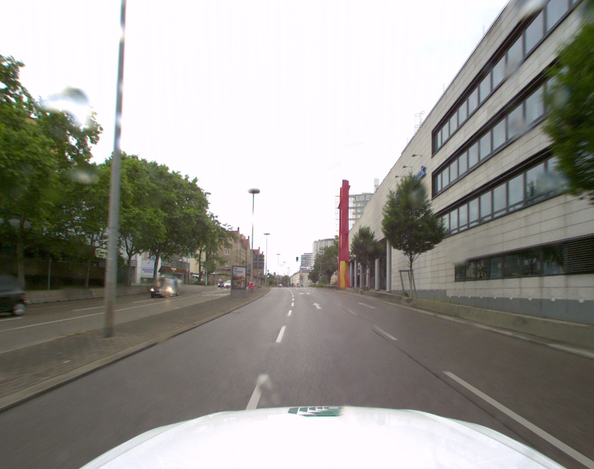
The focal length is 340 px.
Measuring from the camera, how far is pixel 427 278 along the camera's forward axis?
29418 mm

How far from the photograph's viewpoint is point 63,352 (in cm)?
663

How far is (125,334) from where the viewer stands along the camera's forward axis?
8692 millimetres

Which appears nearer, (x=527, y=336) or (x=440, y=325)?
(x=527, y=336)

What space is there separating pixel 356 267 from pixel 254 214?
134ft

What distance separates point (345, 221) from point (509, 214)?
33.2m

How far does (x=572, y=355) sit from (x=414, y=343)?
3.01 meters

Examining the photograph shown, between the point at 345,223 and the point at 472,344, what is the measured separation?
43.8 meters

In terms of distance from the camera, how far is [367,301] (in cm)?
2346

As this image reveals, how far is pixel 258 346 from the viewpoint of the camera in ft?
25.3

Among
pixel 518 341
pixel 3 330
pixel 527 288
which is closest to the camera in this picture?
pixel 518 341

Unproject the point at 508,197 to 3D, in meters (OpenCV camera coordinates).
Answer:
(11.56, -1.95, 18.55)

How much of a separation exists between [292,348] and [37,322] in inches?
400

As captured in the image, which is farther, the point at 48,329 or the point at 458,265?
the point at 458,265

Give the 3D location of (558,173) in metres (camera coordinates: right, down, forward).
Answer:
(5.98, -1.35, 7.77)

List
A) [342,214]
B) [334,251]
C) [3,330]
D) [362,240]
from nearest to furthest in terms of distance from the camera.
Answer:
1. [3,330]
2. [362,240]
3. [342,214]
4. [334,251]

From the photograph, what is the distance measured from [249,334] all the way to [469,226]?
18782 mm

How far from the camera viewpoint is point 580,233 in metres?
13.0

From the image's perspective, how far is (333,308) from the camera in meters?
17.6

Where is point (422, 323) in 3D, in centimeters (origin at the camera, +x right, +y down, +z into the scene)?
(436, 305, 1138)

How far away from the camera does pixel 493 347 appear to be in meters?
7.10

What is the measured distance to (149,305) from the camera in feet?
66.6

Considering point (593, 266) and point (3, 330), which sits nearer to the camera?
point (3, 330)
